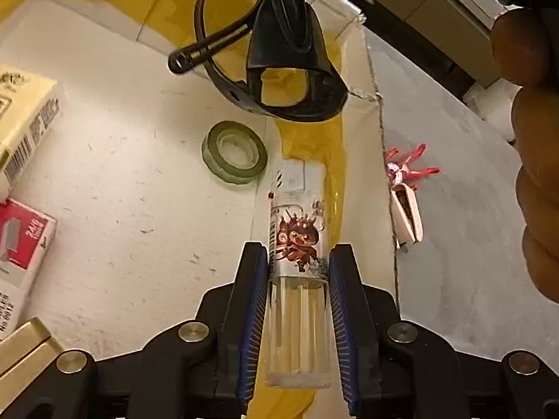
(1) Moving the brass-coloured case at [14, 361] away from the photo's centre by pulling: which side is the puller on, left or right?
Solution: left
(2) Moving sideways, through which edge could the brass-coloured case at [14, 361] leave the frame after the shorter trip: left or right?
Solution: left
